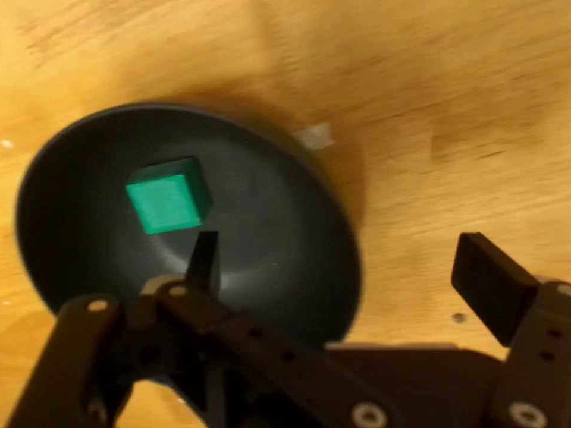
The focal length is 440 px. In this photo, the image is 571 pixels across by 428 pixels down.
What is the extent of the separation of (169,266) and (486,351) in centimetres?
21.1

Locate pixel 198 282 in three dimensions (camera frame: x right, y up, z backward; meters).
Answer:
(-0.024, -0.019, -0.121)

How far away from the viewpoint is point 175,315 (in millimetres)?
103

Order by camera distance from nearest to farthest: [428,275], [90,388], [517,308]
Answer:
[90,388] < [517,308] < [428,275]

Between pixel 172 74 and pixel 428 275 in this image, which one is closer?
pixel 172 74

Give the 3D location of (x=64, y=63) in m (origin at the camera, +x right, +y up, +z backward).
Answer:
(-0.118, 0.081, -0.228)

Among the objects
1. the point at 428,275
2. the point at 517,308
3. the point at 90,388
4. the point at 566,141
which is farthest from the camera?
the point at 428,275

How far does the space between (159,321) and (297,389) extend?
49 mm

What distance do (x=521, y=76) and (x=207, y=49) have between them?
0.147 meters

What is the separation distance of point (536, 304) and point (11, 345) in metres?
0.393

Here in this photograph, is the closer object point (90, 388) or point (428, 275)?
point (90, 388)

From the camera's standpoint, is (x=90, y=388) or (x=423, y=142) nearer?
(x=90, y=388)

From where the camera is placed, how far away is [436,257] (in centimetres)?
25.7

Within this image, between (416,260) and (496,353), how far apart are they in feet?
0.298

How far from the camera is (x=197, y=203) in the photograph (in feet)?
0.770

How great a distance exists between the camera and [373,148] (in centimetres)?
22.9

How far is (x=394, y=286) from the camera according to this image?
273 millimetres

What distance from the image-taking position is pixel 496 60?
20.1 cm

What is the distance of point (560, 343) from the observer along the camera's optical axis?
0.092 meters

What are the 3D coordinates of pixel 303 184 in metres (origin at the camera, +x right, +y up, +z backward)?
(0.009, 0.016, -0.239)

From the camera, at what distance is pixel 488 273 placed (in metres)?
0.143

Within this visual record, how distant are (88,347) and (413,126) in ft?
0.598

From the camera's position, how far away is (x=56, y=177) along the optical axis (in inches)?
8.22
